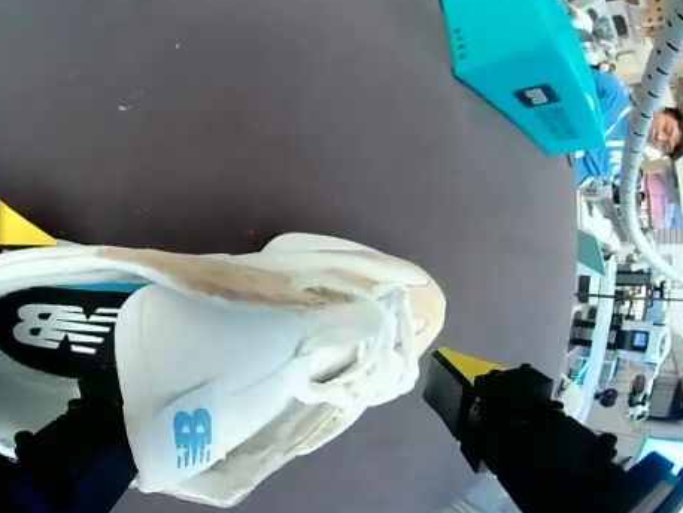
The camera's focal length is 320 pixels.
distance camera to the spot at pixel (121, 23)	5 in.
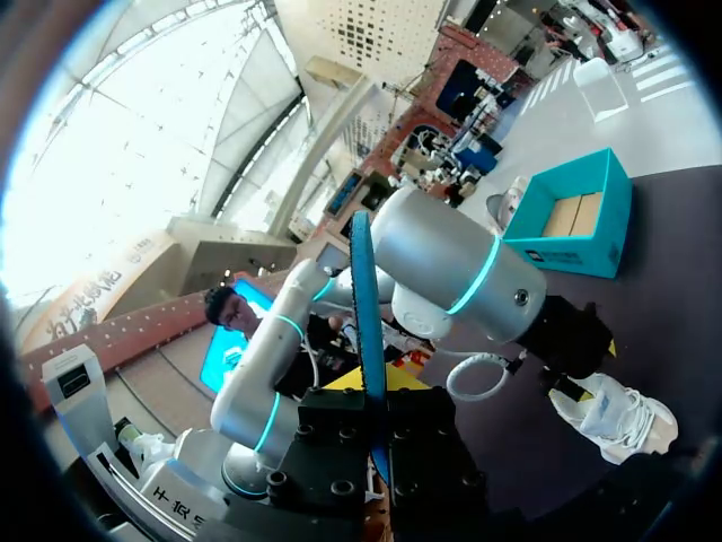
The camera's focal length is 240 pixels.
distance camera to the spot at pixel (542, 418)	13 in.
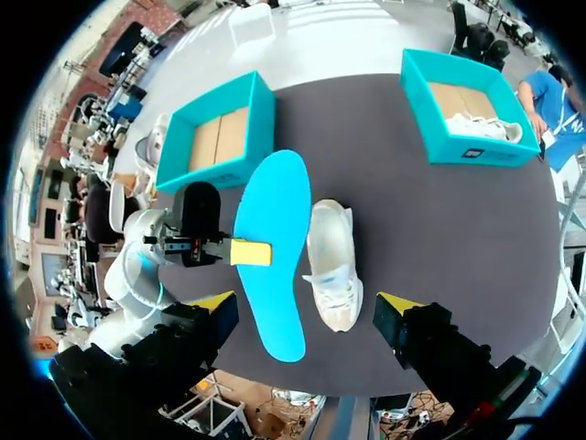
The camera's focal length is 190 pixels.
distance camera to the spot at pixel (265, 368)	18 in.
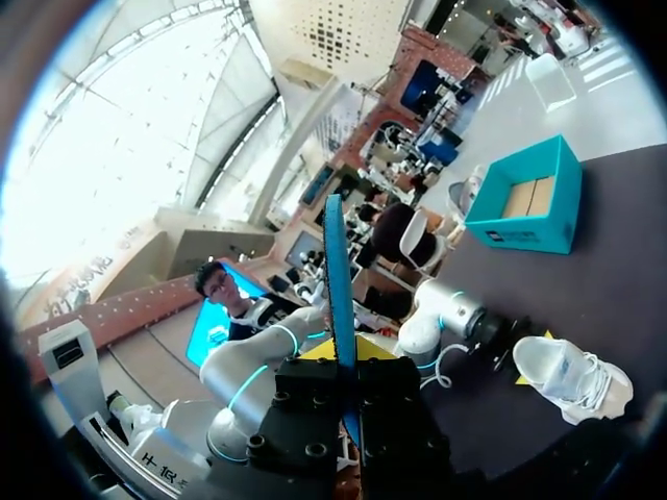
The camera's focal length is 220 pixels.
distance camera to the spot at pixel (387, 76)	178 in.
